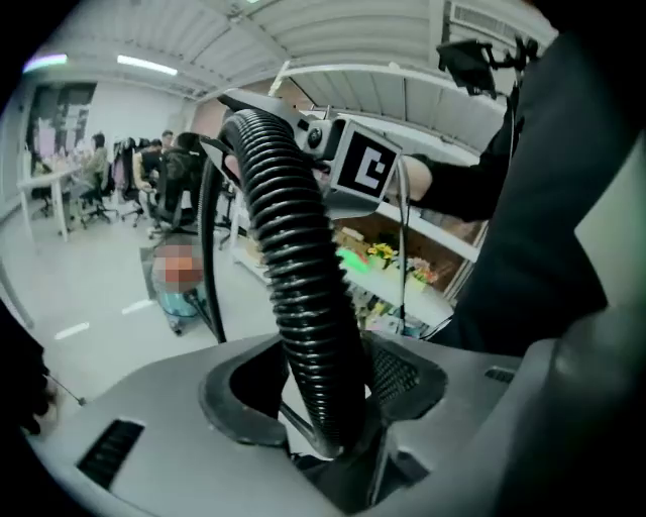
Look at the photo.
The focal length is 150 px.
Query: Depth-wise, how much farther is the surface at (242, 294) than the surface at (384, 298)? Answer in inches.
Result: 14.0 in
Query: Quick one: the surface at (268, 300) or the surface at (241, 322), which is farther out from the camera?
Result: The surface at (268, 300)
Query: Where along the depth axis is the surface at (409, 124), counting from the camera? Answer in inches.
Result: 39.5 in
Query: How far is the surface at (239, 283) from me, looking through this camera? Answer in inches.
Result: 52.1 in
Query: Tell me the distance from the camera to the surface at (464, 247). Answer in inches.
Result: 24.4 in
